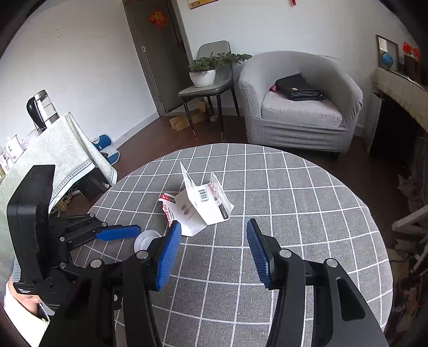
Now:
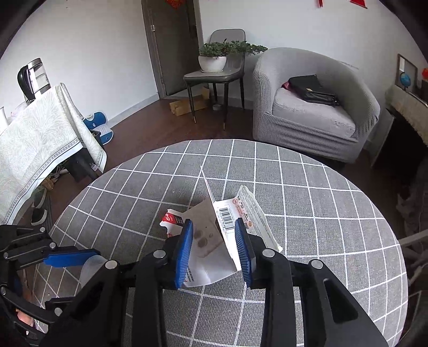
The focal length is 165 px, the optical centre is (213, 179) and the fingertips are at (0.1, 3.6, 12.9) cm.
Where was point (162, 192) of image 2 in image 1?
[162, 188]
